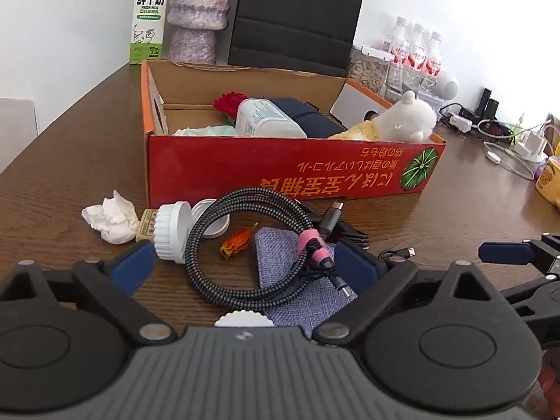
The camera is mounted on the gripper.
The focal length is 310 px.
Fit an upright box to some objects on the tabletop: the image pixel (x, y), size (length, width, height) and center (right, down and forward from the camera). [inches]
white plastic bottle cap: [173, 224]; [1.2, 0.8, 1.6]; [-2.7, 0.7, 7.5] in
crumpled white tissue: [116, 219]; [1.5, 1.3, 0.9]; [-4.7, 0.5, 7.6] in

